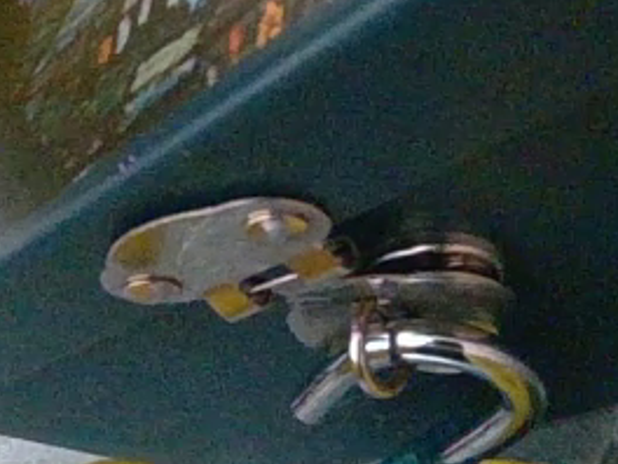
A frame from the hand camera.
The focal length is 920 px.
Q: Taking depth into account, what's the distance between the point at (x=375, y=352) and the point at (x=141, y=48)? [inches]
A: 1.2 inches.
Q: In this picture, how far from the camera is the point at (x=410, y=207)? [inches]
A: 2.8 inches.
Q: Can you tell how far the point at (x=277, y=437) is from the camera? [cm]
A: 12.5 centimeters.
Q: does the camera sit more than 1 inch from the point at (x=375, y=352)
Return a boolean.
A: True
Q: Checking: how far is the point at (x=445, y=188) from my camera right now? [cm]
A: 6.9 centimeters.
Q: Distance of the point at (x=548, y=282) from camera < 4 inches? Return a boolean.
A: True
